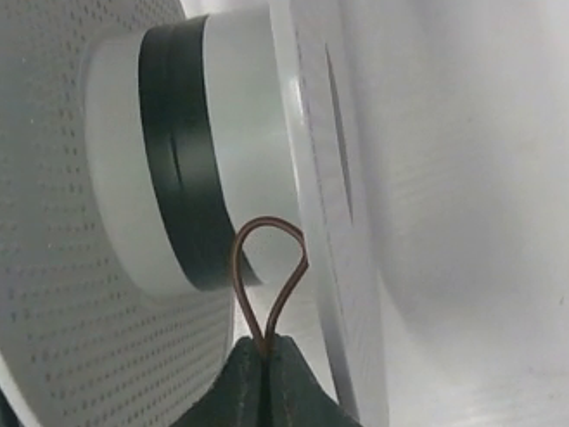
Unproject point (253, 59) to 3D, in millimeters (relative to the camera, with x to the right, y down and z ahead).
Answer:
(-8, -37, 166)

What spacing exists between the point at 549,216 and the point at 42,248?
21.5 centimetres

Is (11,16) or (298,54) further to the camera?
(11,16)

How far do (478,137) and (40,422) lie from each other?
0.715 feet

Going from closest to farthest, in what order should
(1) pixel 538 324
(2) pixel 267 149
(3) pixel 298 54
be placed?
(3) pixel 298 54 → (2) pixel 267 149 → (1) pixel 538 324

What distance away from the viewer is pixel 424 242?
0.953 feet

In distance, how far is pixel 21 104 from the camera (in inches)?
5.57

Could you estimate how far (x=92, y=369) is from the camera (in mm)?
152

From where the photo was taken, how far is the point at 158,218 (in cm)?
17.0

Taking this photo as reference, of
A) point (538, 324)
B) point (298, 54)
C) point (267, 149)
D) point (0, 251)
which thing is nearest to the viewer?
point (298, 54)

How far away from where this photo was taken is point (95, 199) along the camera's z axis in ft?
0.542

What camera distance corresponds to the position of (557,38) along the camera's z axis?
0.288 m

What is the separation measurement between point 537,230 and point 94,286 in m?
0.196

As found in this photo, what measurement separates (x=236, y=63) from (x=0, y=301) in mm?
79

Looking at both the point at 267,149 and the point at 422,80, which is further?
the point at 422,80

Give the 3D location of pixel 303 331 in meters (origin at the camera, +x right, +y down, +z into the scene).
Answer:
(0.008, 0.052, 0.295)

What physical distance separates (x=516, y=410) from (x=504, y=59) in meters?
0.148

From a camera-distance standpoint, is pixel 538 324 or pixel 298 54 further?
pixel 538 324

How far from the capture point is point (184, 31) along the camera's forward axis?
0.176 m

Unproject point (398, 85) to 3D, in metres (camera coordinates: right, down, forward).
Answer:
(0.049, -0.054, 0.297)

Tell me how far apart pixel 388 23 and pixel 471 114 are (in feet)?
0.176

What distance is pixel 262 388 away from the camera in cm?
10.9

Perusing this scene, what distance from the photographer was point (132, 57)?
17.4cm
